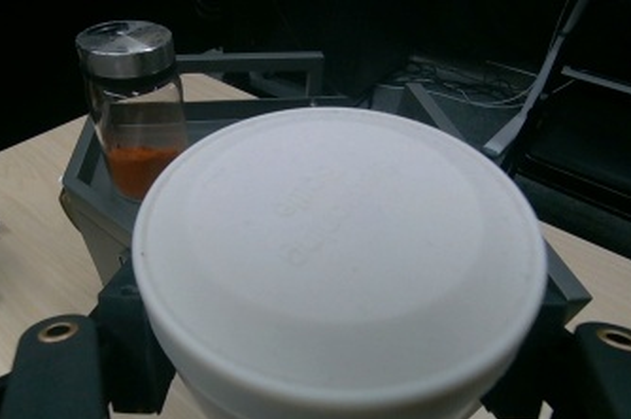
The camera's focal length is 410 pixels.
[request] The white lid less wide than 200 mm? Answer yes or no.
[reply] Yes.
